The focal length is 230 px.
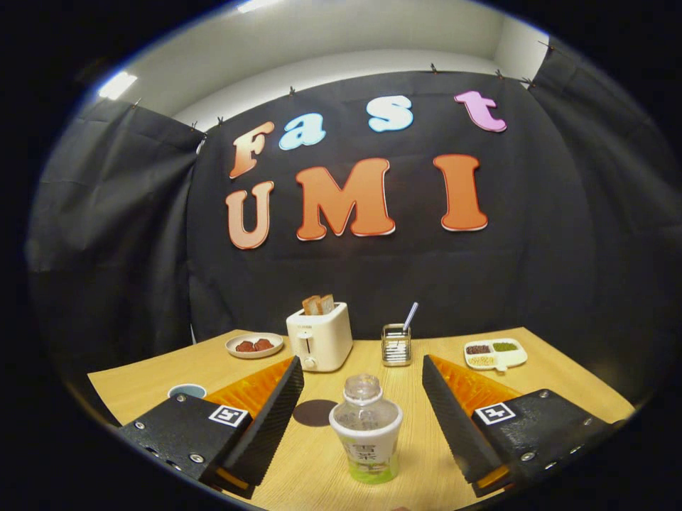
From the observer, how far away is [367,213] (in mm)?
728

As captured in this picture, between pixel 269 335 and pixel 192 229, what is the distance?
31.73 inches

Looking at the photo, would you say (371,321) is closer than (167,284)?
Yes

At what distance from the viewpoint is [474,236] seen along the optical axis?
618mm

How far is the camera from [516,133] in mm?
566

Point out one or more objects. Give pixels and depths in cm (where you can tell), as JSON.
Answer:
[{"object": "cup", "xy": [187, 391]}, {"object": "bottle", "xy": [366, 429]}, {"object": "coaster", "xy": [314, 412], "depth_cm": 32.0}]

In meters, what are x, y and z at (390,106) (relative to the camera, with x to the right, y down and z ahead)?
(0.179, -0.697, 0.745)

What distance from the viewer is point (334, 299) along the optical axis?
764 millimetres

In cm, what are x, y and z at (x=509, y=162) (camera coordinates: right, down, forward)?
(56.1, -37.6, 57.9)

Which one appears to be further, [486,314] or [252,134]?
[252,134]

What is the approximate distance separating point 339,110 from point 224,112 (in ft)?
3.44

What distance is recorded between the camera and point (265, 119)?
0.99 m

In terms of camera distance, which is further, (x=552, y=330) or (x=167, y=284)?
(x=167, y=284)

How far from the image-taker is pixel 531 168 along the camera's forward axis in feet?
1.80

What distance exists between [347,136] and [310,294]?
2.265 ft

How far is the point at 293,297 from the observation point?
0.83 metres

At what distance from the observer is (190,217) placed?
1088 mm

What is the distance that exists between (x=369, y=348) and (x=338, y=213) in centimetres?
49.6
